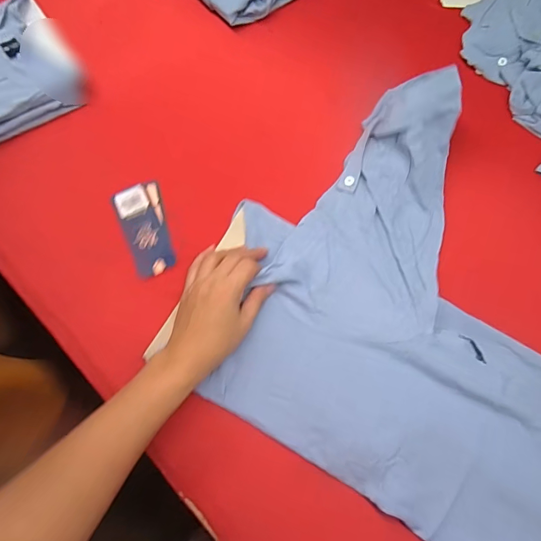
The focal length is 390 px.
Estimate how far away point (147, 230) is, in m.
0.465
